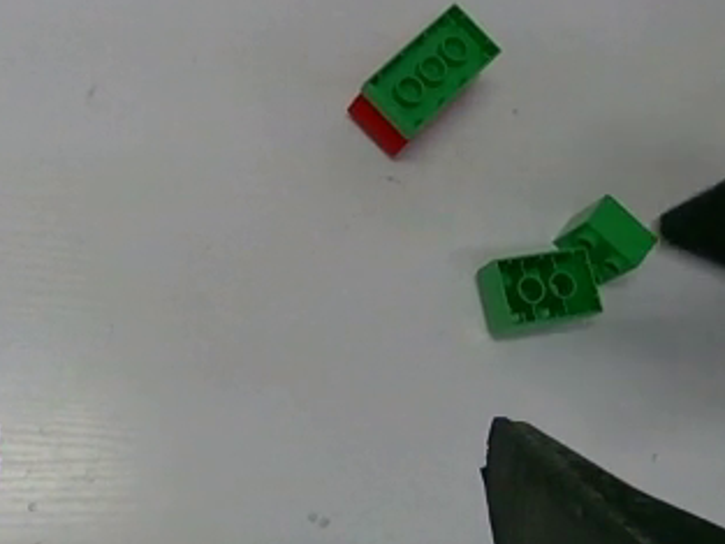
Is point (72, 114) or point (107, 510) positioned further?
point (72, 114)

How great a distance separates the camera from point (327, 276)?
1.337 ft

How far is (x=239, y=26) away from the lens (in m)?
0.430

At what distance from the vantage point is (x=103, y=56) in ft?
1.327

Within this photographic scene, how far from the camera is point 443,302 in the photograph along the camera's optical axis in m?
0.422

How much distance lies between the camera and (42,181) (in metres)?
0.380

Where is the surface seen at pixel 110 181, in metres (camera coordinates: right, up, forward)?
(-0.110, 0.039, 0.389)

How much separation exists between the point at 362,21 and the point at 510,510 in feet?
1.158

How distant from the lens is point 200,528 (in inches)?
14.16

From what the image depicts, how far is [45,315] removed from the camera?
0.364 metres

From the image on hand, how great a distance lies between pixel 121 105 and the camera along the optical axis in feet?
1.315

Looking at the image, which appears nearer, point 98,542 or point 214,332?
point 98,542

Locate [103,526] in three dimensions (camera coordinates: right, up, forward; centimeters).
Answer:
(-10.3, -10.1, 34.8)

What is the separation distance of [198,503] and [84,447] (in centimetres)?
5.1

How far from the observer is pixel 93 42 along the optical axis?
40.5cm

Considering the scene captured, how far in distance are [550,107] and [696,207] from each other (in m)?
0.180

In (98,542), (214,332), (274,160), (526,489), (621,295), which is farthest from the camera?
(621,295)

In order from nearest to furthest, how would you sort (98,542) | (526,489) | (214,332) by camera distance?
(526,489), (98,542), (214,332)

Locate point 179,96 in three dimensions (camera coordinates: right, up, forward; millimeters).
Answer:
(-83, 79, 410)

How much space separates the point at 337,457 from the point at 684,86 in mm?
274

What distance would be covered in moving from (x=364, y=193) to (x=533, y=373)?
0.373 ft

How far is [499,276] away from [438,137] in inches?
3.15

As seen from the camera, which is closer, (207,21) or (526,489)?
(526,489)
